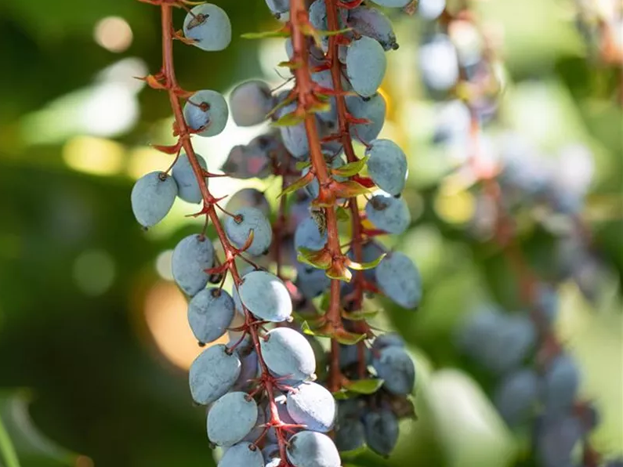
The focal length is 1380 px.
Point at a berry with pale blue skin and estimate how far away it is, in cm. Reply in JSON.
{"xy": [192, 263], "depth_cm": 25.0}
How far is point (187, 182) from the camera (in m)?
0.258
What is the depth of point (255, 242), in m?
0.250
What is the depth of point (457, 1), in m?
0.373
